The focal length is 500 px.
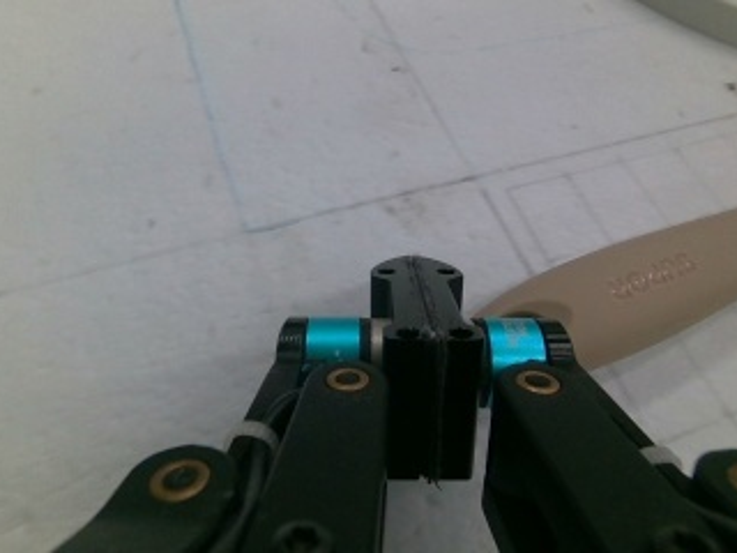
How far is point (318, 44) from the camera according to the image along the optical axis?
0.531 ft

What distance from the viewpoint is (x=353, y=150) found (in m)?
0.140

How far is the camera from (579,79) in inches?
6.49

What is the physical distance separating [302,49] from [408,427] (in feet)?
0.425

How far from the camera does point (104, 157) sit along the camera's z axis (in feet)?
0.431

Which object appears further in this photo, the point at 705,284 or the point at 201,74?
the point at 201,74

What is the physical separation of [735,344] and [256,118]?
0.137 metres

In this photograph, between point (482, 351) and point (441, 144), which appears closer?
point (482, 351)

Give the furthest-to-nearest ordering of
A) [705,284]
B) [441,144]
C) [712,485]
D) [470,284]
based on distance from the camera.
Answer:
[441,144] → [470,284] → [705,284] → [712,485]

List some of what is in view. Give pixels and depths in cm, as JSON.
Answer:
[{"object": "handle", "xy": [671, 277], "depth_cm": 10.0}]

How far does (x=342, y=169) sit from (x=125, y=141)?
59 millimetres

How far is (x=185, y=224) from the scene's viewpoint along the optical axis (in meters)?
0.123

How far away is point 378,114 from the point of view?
14.8 centimetres

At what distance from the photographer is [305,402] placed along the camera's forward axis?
2.61 inches

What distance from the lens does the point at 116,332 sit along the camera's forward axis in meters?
0.108

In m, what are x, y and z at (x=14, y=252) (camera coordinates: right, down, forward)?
(-0.083, -0.006, 0.115)

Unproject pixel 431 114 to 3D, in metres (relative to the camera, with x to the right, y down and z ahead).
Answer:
(0.019, -0.049, 0.150)

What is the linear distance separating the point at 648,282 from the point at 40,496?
0.123 metres
